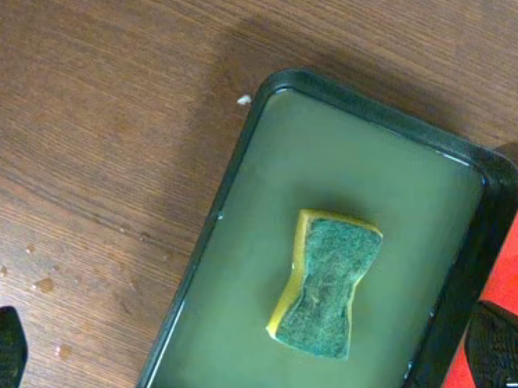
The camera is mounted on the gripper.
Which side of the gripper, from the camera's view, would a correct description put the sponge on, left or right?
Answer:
right
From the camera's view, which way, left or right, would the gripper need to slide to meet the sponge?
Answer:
right
